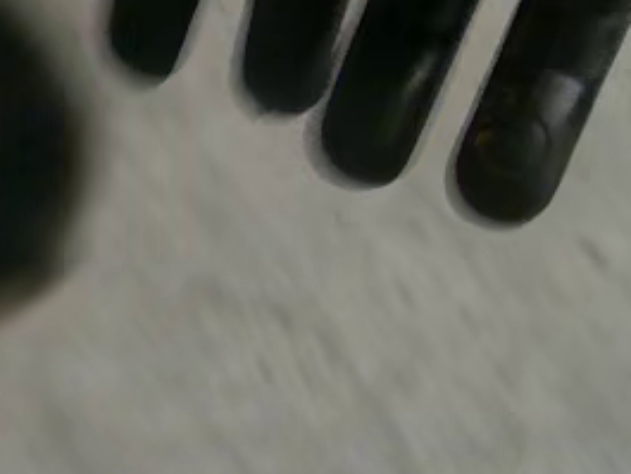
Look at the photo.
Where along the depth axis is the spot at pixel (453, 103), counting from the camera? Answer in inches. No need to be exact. ~20 inches.
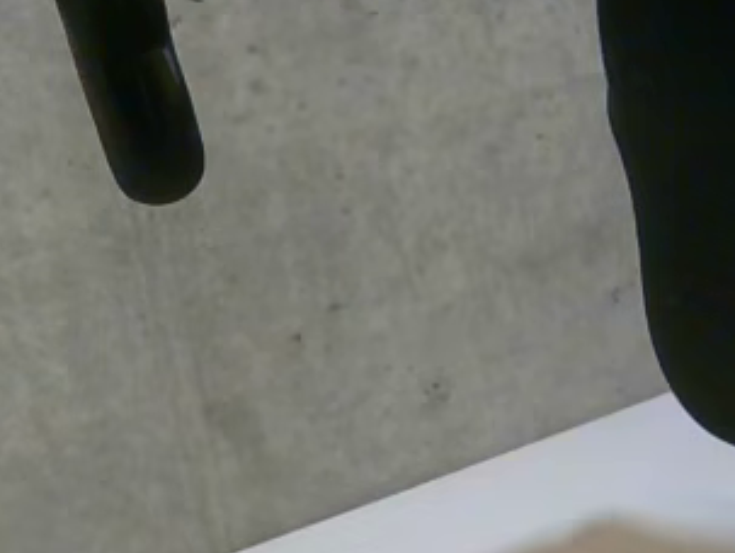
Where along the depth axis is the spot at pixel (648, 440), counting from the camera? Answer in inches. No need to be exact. ~33 inches.
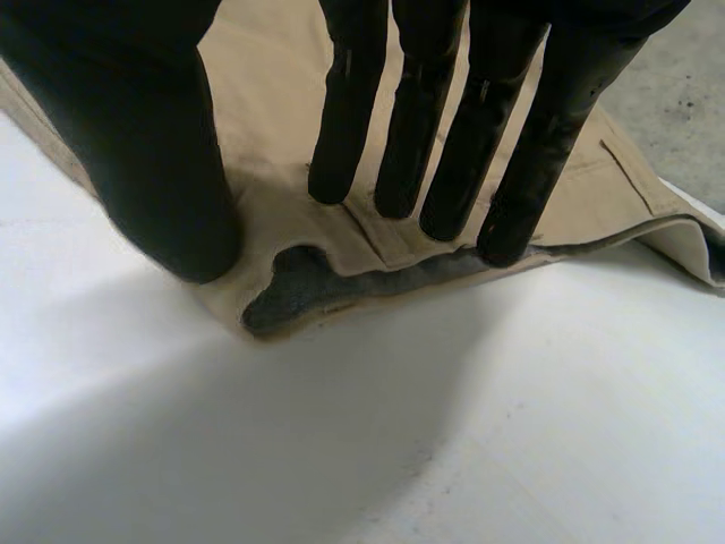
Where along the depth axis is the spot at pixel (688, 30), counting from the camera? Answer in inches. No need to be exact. ~19 inches.
